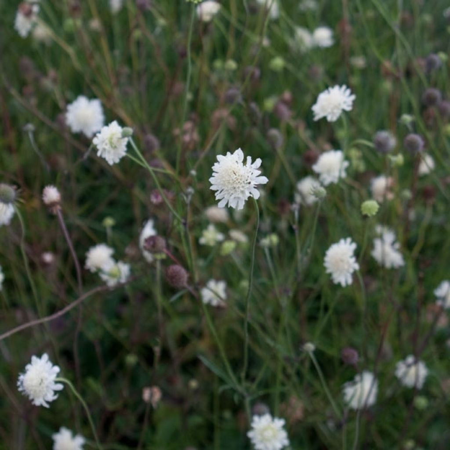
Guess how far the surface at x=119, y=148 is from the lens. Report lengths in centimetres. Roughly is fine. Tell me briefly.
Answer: About 72 centimetres.
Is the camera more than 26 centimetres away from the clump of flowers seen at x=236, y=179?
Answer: Yes.
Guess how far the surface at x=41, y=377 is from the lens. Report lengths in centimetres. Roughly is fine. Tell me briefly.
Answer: The depth is 69 centimetres.
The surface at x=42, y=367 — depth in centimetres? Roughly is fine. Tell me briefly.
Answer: It's roughly 70 centimetres from the lens.
